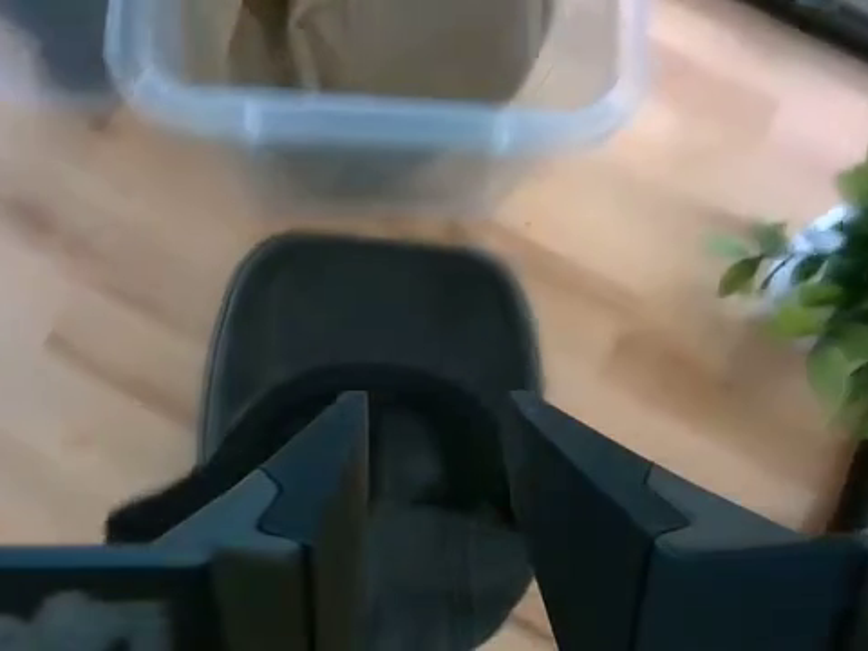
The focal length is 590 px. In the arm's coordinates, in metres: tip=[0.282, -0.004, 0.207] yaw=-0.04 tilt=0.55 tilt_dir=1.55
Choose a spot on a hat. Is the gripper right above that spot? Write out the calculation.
Hat: at (366, 335)
Going straight down, the gripper lands at: (419, 434)
Offset right in the image ≈ -0.026 m
Offset up in the image ≈ 0.049 m
Image right, in the arm's axes = (cos(yaw), sin(yaw)) = (cos(-0.04), sin(-0.04)) = (0.999, -0.040)
Image up, in the arm's axes = (-sin(yaw), cos(yaw)) = (0.040, 0.999)
Move = offset right * image right + offset up * image up = -0.026 * (0.999, -0.040) + 0.049 * (0.040, 0.999) = (-0.024, 0.050) m
New position = tip + move = (0.282, -0.004) + (-0.024, 0.050) = (0.258, 0.046) m
Distance to move = sqrt((-0.024)^2 + 0.050^2) = 0.055 m
Lined up (within 0.02 m)? 0.055 >= 0.02, so no
